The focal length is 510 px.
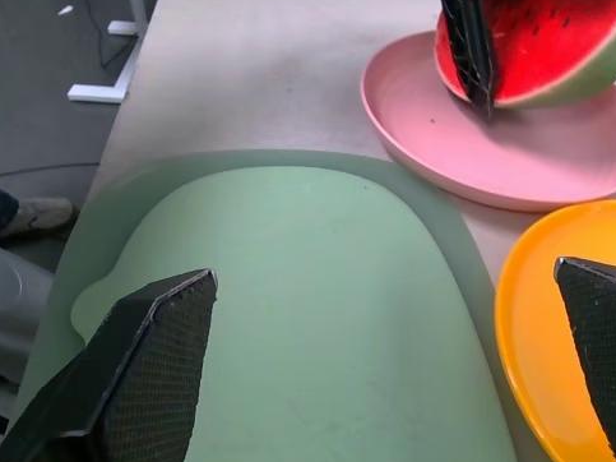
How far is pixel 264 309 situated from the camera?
0.775 ft

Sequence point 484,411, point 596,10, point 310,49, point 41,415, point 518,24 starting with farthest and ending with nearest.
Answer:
point 310,49
point 518,24
point 596,10
point 484,411
point 41,415

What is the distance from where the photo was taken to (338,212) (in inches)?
11.02

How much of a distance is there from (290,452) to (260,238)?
11.2 cm

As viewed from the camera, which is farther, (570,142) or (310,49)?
(310,49)

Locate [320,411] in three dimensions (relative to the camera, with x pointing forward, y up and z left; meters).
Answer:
(0.204, -0.074, -0.005)

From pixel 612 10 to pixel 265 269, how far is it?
22.2 cm

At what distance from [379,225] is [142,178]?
0.14 m

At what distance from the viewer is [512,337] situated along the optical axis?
0.22 meters

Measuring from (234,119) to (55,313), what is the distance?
171 millimetres

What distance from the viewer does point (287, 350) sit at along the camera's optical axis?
0.22 meters

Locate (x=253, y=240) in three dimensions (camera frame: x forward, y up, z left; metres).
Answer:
(0.265, -0.005, 0.028)

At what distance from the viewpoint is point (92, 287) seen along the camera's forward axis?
0.24 m

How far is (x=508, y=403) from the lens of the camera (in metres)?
0.21

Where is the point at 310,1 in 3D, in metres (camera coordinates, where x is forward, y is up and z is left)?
(0.471, 0.210, -0.003)

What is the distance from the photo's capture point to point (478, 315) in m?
0.24

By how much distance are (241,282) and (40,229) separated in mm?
1165

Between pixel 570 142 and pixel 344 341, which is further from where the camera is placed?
pixel 570 142

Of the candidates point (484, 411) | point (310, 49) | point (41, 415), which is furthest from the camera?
point (310, 49)

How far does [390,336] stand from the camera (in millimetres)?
228

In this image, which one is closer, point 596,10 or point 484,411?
point 484,411

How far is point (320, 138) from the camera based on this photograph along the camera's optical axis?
33.1 centimetres

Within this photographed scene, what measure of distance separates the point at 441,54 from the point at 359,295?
0.20 metres
